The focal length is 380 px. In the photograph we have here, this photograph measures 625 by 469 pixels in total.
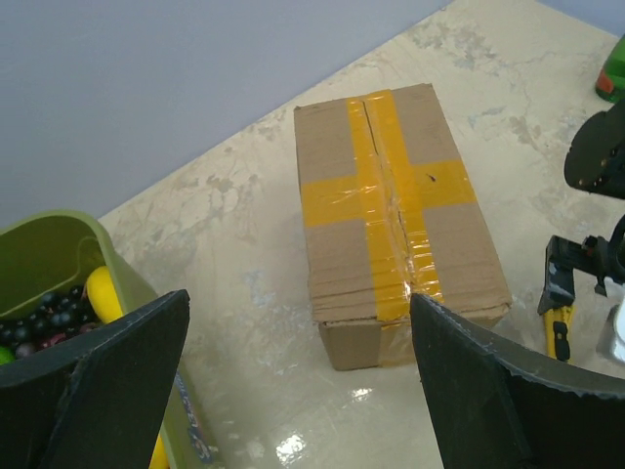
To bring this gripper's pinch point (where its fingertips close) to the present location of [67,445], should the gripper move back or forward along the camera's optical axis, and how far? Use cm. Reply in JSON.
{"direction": "back", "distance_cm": 7.3}

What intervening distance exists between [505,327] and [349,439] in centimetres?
22.2

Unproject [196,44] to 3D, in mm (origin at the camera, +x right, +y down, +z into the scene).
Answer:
(-167, -263, 515)

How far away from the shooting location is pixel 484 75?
0.65m

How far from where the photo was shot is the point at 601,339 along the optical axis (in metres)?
0.26

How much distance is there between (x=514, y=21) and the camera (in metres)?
0.72

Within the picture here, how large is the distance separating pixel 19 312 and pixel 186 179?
287mm

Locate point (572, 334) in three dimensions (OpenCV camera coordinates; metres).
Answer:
(0.293, 0.112, 0.434)

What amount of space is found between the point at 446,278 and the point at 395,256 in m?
0.04

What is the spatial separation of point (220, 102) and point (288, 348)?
0.39 meters

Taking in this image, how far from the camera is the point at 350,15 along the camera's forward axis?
63.9 cm

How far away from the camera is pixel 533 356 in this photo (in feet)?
0.28

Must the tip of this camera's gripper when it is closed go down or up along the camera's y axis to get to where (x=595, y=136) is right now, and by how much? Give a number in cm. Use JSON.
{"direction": "up", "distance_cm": 9.5}

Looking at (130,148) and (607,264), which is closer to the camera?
(607,264)

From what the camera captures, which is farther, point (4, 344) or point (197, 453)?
point (4, 344)

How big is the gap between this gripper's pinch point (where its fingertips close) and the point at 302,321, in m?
0.34

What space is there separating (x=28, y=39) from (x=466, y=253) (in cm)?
49.4

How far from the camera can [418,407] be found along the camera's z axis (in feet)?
1.37

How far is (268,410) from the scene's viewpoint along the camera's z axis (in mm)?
433

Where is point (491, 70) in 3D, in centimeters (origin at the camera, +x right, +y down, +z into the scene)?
(30.2, -29.1, 65.9)

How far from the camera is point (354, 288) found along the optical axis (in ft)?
0.98

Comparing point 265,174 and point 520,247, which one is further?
point 265,174

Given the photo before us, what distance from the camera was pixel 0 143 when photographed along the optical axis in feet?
1.48

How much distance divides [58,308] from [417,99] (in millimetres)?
482

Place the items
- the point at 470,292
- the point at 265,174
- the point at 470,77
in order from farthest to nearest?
the point at 470,77 > the point at 265,174 > the point at 470,292

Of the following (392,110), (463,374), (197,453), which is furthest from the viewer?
(392,110)

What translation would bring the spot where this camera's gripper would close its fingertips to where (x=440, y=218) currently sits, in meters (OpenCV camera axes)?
(0.112, -0.041, 0.175)
